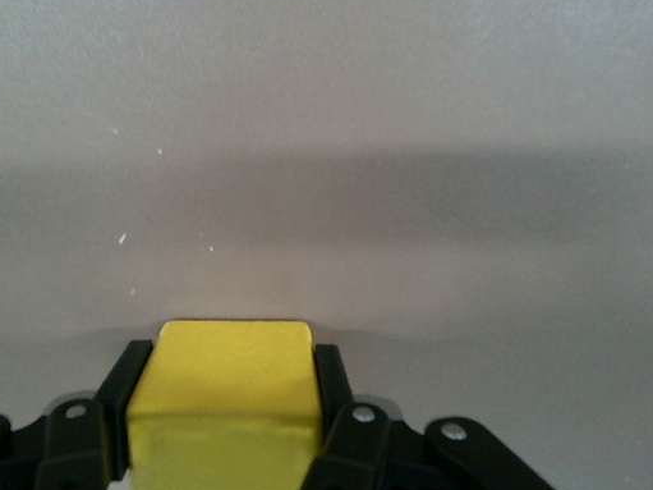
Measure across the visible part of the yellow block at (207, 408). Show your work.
True size ≈ 4.8 cm
Opposite edges: (128, 408), (320, 408)
Size in the image = 320 − 128 = 192 px
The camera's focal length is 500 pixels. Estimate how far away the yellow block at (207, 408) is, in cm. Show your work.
Distance = focal length × true size / size in the image = 500 × 4.8 / 192 = 12.5 cm
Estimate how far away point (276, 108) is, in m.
0.153
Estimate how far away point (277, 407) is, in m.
0.123
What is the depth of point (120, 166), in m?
0.156
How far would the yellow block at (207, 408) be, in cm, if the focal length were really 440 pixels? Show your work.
Distance = focal length × true size / size in the image = 440 × 4.8 / 192 = 11.0 cm
